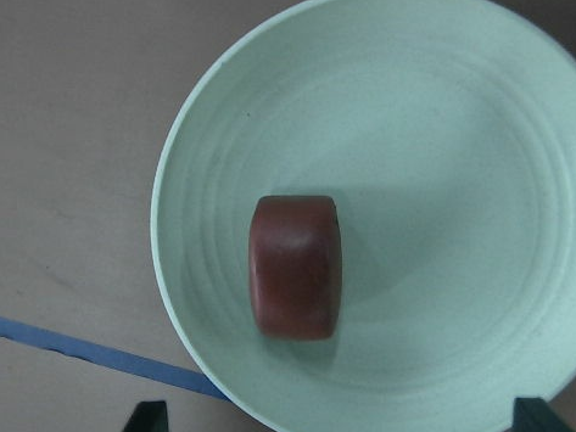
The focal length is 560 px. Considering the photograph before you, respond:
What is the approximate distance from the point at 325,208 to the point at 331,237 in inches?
0.49

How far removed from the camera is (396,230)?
0.255 m

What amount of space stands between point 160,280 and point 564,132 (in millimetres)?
180

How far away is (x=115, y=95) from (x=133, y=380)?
0.446ft

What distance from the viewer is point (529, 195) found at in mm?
247

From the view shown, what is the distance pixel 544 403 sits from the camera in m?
0.140

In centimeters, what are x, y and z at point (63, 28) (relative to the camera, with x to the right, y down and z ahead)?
(-9.9, -8.3, 24.9)

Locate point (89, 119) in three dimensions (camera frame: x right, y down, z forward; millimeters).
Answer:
(-90, -44, 256)

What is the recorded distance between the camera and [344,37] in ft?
0.767

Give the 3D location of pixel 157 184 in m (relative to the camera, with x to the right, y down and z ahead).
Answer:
(-0.054, -0.013, 0.232)

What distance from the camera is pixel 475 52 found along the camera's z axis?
9.18 inches

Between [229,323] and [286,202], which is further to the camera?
[229,323]

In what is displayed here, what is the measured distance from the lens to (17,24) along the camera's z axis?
0.250 m

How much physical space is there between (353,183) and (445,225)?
46mm

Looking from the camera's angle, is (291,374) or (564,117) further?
(291,374)

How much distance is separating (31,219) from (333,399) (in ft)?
0.535

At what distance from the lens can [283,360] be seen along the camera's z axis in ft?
0.857

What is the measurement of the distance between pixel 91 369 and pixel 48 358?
2.2 cm

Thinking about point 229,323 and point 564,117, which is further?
point 229,323

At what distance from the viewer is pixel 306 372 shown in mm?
262

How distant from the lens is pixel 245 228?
257 millimetres
